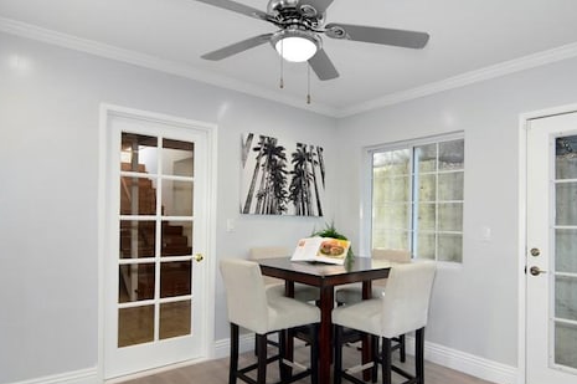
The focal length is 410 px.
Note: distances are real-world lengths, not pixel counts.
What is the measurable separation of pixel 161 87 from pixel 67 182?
1027 millimetres

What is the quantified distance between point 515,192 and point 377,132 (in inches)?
61.7

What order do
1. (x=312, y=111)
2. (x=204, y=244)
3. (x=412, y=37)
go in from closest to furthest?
(x=412, y=37) → (x=204, y=244) → (x=312, y=111)

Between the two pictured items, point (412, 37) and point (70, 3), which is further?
point (70, 3)

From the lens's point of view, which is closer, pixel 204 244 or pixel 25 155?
pixel 25 155

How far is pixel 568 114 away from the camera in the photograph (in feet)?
8.85

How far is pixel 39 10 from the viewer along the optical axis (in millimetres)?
2654

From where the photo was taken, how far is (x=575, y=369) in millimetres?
2551

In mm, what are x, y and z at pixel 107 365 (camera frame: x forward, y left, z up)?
(3099, 1345, -1307)

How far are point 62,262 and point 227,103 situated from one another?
6.06 feet

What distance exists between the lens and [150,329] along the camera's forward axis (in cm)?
334

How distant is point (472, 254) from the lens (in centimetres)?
321

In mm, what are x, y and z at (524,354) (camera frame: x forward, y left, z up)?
(2800, -1753, -1209)

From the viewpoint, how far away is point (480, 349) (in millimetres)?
3072

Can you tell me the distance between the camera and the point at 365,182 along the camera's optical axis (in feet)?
14.3

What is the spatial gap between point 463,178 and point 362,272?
1.44m

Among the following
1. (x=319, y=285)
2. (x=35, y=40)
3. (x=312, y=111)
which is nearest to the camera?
(x=319, y=285)

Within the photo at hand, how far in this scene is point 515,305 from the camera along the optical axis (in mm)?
2879

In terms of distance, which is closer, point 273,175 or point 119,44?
point 119,44

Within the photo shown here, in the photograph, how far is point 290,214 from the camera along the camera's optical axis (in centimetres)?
414

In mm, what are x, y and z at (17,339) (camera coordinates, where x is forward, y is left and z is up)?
(2737, 1735, -961)

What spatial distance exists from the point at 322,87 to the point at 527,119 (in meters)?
1.79

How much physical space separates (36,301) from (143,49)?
1910 millimetres
